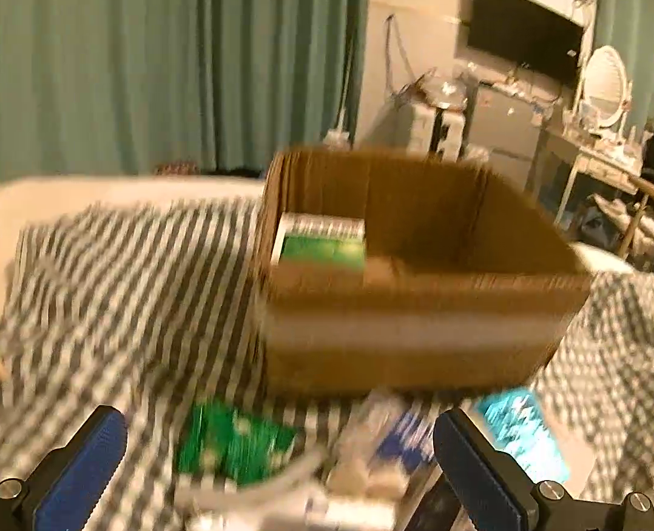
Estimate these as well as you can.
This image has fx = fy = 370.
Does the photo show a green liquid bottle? nope
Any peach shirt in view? nope
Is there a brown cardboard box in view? yep
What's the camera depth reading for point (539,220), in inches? The depth is 13.3 inches.
